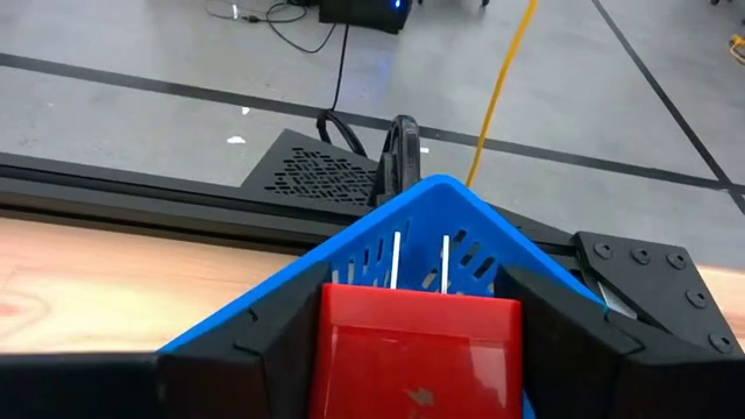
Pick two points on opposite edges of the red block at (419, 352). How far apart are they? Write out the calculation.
True size ≈ 4.2 cm
Edges: (318, 352), (520, 352)
Size in pixels = 520 − 318 = 202 px
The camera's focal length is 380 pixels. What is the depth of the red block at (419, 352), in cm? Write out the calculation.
Depth = focal length × true size / size in pixels = 380 × 4.2 / 202 = 7.9 cm
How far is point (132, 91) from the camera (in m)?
1.33
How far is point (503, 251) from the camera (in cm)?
12.7
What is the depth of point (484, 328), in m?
0.08
